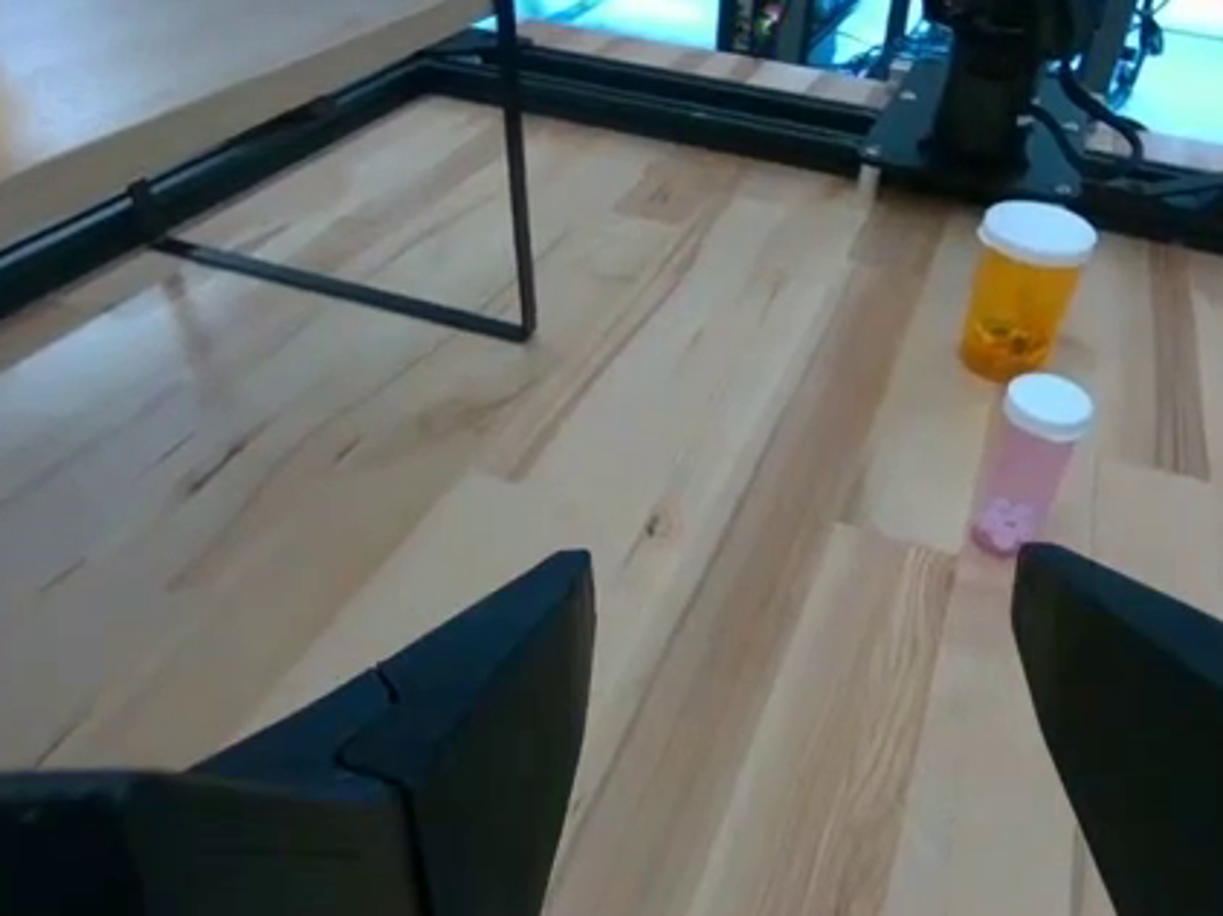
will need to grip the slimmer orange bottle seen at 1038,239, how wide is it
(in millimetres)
39 mm
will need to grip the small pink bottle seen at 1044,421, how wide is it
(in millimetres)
25 mm
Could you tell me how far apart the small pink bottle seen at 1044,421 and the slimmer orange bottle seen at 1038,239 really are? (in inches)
4.7 in
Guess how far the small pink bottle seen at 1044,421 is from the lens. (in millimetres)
289 mm
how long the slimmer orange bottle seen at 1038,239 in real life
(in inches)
2.9 in
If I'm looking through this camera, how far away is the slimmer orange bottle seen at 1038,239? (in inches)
14.8 in
